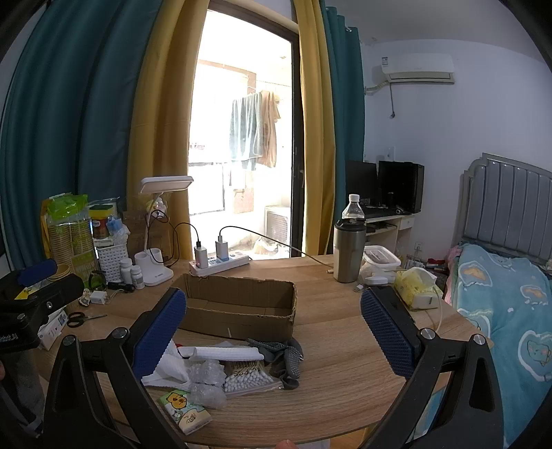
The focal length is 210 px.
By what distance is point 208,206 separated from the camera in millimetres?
2145

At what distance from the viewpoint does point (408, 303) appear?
396 millimetres

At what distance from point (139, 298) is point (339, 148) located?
4.141 ft

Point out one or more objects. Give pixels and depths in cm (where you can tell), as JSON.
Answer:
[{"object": "cluttered wooden table", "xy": [338, 373], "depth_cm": 26.7}, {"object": "bed", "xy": [500, 287]}, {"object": "box", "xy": [238, 306], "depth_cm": 45.9}]

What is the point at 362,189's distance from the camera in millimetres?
1754

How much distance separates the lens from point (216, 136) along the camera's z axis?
6.160 ft

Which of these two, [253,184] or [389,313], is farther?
[253,184]

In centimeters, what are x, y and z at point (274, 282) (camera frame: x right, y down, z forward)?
(0.4, 12.0, 44.5)

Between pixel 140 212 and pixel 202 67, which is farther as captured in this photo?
pixel 202 67

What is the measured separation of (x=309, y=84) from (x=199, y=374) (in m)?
1.35

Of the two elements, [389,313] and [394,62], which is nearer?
[389,313]

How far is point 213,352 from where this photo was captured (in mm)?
236

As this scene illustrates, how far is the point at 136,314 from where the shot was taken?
1.266 ft

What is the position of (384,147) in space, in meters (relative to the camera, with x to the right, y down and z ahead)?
(1.193, -0.839, 1.950)

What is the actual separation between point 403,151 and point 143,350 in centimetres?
238.1

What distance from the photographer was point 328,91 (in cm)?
107.6

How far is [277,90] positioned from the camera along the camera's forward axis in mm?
1705

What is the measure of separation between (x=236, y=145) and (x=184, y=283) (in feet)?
5.55
